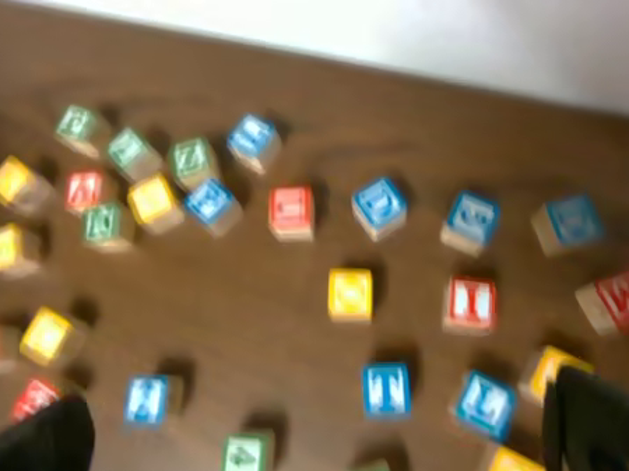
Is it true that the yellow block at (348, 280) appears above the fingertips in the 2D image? Yes
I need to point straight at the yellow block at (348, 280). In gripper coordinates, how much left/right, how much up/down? 2.9 centimeters right and 8.2 centimeters down
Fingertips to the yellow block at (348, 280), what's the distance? Roughly 22.9 centimeters
